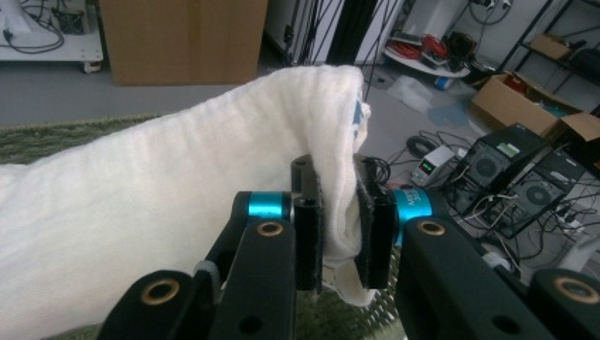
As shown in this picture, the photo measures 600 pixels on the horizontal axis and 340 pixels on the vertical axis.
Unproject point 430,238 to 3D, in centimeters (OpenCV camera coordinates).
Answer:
(2.8, 1.5, 6.5)

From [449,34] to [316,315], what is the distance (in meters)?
3.135

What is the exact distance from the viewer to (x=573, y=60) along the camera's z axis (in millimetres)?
2196

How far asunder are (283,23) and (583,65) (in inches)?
83.71

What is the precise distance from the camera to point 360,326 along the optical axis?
0.297 metres

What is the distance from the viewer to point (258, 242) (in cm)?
6.3

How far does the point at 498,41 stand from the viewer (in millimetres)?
2606

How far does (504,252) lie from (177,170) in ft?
5.166

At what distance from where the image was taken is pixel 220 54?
1.633 m

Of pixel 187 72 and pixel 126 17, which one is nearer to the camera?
pixel 126 17

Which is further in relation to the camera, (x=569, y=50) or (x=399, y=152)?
(x=569, y=50)

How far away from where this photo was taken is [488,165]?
4.297 feet

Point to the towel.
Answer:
[162,191]

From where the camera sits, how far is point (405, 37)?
8.252ft

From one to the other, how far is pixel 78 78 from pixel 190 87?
52.9cm

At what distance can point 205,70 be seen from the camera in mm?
1666

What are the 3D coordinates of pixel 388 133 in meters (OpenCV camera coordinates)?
(0.537, -0.215, 1.861)
